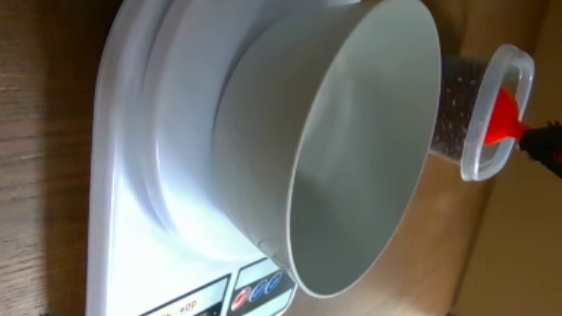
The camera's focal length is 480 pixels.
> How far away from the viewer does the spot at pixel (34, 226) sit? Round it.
17 cm
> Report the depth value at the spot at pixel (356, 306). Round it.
48 cm
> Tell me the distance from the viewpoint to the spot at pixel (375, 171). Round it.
24 cm
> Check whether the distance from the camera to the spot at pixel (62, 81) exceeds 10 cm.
Yes
